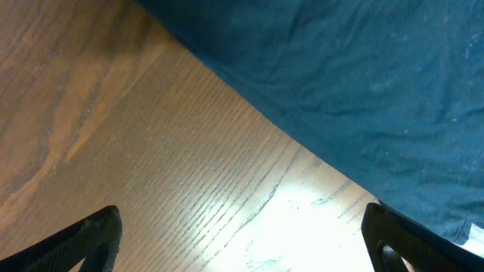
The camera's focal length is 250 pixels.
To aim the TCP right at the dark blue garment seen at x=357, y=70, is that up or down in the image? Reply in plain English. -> Up from the camera's view.
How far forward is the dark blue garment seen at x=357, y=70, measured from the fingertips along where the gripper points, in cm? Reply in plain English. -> The dark blue garment seen at x=357, y=70: 14.3 cm.
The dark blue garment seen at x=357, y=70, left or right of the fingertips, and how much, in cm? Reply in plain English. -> Approximately 10.0 cm right.
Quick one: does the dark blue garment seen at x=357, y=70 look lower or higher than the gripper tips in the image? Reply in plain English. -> In the image, the dark blue garment seen at x=357, y=70 appears higher than the gripper tips.
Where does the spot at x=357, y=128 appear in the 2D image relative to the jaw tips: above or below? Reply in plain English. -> In the 2D image, the spot at x=357, y=128 is above the jaw tips.
